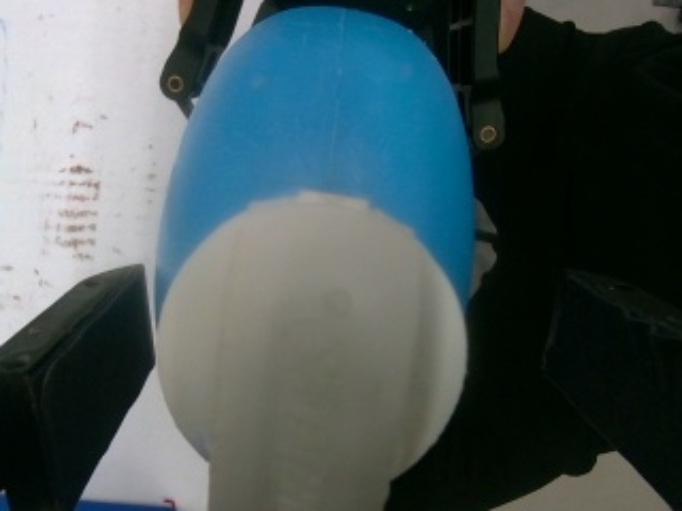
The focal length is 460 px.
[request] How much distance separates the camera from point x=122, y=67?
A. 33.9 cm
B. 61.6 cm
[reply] A
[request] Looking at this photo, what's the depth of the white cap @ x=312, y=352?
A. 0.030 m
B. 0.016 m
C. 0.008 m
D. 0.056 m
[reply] D
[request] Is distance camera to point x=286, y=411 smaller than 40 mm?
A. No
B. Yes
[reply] A
